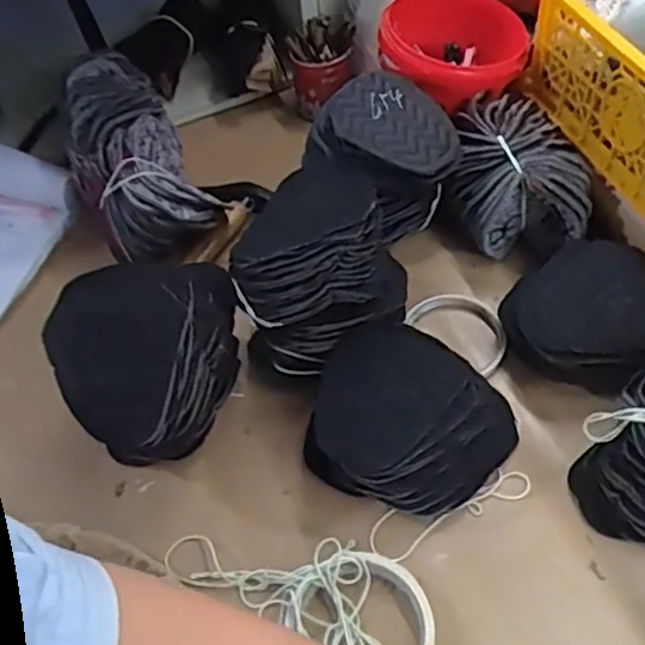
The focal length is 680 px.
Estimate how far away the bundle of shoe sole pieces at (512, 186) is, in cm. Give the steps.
Endpoints: (503, 92), (503, 259)
Physical size ~ 14.0 cm
Apparent size = 259 - 92 = 167 px
Depth = focal length * physical size / apparent size = 680 * 14.0 / 167 = 57.0 cm
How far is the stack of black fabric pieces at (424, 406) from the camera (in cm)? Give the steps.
Endpoints: (319, 383), (516, 448)
Physical size ~ 14.6 cm
Apparent size = sqrt((516 - 319)**2 + (448 - 383)**2) = 207 px
Depth = focal length * physical size / apparent size = 680 * 14.6 / 207 = 48.0 cm
